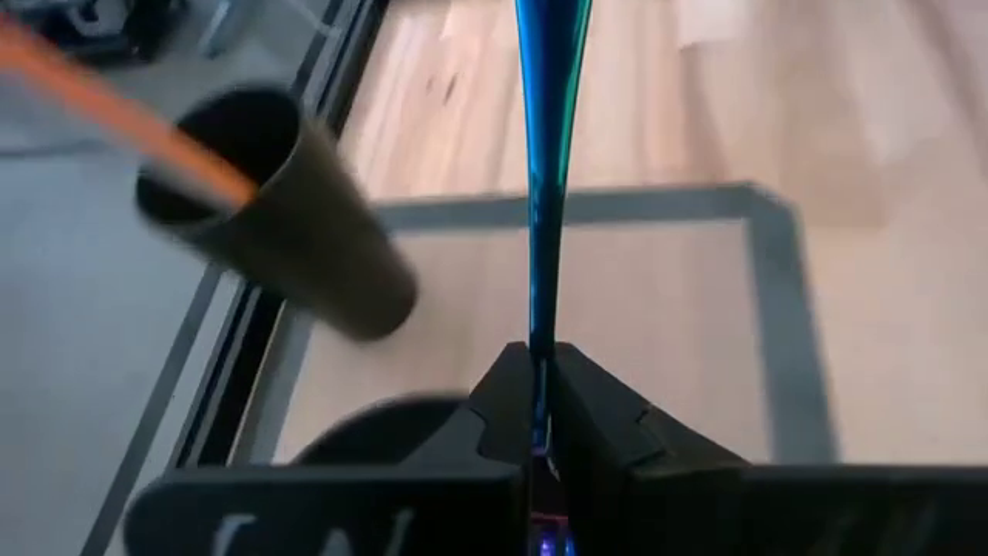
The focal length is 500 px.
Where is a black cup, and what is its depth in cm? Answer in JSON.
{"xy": [303, 241], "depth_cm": 20.2}
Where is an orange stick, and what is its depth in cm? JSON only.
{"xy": [28, 56], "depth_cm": 9.3}
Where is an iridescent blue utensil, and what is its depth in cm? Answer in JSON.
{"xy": [547, 93], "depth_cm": 7.5}
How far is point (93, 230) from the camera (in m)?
1.76
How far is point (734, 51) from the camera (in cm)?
31.9
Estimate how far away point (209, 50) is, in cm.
218.9
